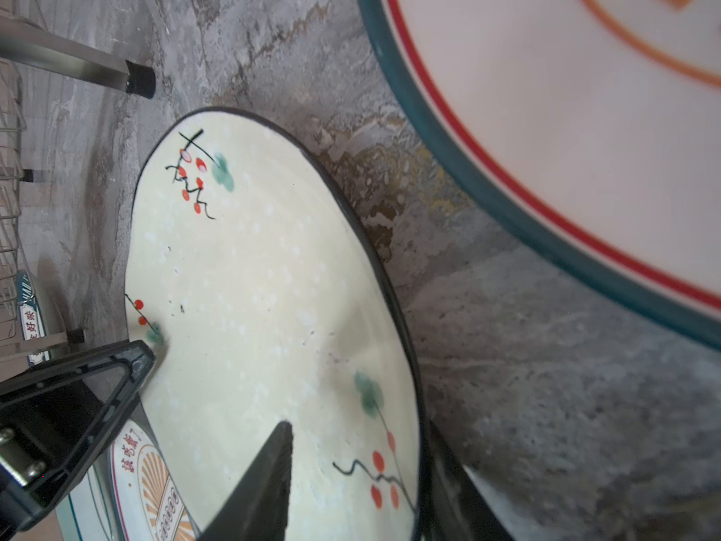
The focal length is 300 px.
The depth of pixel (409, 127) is 9.2 cm.
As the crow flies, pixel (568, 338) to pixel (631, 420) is 2.0 cm.
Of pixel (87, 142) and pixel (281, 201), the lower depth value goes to pixel (281, 201).
